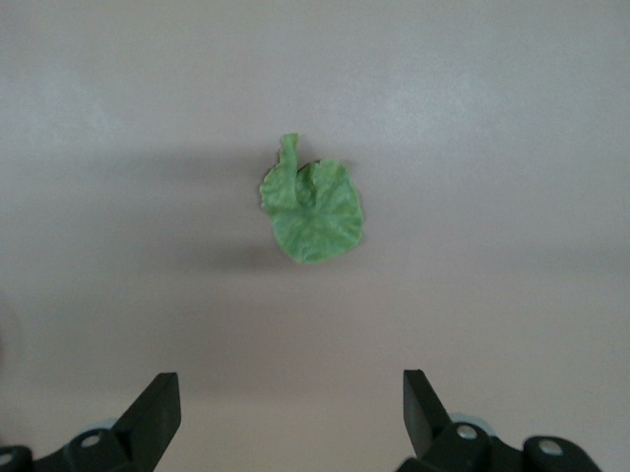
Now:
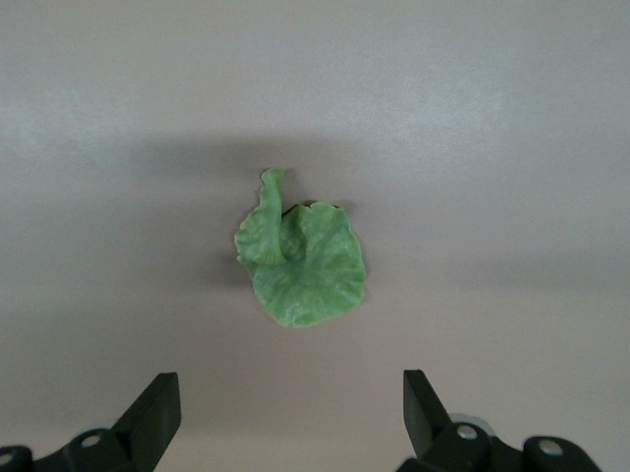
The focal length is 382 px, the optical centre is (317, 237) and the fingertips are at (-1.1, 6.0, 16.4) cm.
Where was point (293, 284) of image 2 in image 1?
[305, 227]
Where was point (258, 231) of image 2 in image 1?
[278, 182]
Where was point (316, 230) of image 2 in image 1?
[324, 182]
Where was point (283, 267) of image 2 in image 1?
[298, 212]
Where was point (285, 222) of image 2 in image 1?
[300, 176]
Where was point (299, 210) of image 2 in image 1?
[311, 166]
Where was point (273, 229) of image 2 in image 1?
[290, 179]
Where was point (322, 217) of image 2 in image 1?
[328, 171]
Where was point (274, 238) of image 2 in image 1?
[291, 186]
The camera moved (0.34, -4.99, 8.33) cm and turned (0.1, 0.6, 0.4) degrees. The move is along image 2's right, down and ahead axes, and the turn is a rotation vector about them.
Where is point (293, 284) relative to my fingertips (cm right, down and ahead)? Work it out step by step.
Match in image 1: (305, 227)
Lens distortion: small
With the camera's turn undone = (305, 227) rotated by (-0.1, -0.6, -0.4) degrees = (301, 228)
Parallax in y = 228 − 284 = -56 px
Pixels from centre = 228 − 237 = -9 px
Depth = (focal length × move down − pixels from centre × move ahead) ÷ parallax = (382 × (-4.99) − (-9) × 8.33) ÷ (-56) = (-1906.18 − (-74.97)) ÷ (-56) = -1831.21 ÷ (-56) = 32.7 cm
Right of the camera = (x − centre x) × depth ÷ focal length = (293 − 317) × 32.7 ÷ 382 = -2.1 cm
Down from the camera = (y − centre y) × depth ÷ focal length = (284 − 237) × 32.7 ÷ 382 = 4.0 cm
From the fingertips = (right, down, depth) − fingertips = (-2.1, 4.0, 32.7) − (-1.1, 6.0, 16.4) = (-1.0, -2.0, 16.3) cm
Is that point where the fingertips would close? no
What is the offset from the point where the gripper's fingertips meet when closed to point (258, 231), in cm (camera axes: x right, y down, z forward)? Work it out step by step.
Match in image 1: (278, 182)
Lens distortion: small
With the camera's turn undone = (278, 182) rotated by (-0.1, -0.6, -0.4) degrees = (274, 183)
Parallax in y = 183 − 231 = -48 px
Pixels from centre = 183 − 237 = -54 px
Depth = (focal length × move down − pixels from centre × move ahead) ÷ parallax = (382 × (-4.99) − (-54) × 8.33) ÷ (-48) = (-1906.18 − (-449.82)) ÷ (-48) = -1456.36 ÷ (-48) = 30.3 cm
Right of the camera = (x − centre x) × depth ÷ focal length = (258 − 317) × 30.3 ÷ 382 = -4.7 cm
Down from the camera = (y − centre y) × depth ÷ focal length = (231 − 237) × 30.3 ÷ 382 = -0.5 cm
From the fingertips = (right, down, depth) − fingertips = (-4.7, -0.5, 30.3) − (-1.1, 6.0, 16.4) = (-3.6, -6.5, 13.9) cm
Is that point where the fingertips would close? no
